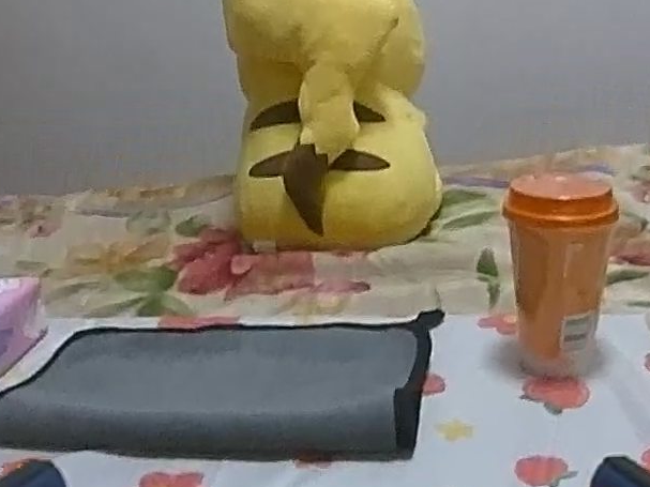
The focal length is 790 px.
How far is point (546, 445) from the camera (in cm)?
47.9
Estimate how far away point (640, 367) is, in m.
0.558
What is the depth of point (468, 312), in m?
0.723
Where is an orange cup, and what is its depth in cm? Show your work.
Location: (563, 217)
Endpoints: (561, 172), (561, 376)
Apparent size = 376 - 172 = 204 px
Actual size ≈ 14.6 cm
Distance from the camera = focal length * actual size / apparent size = 790 * 14.6 / 204 = 56.5 cm
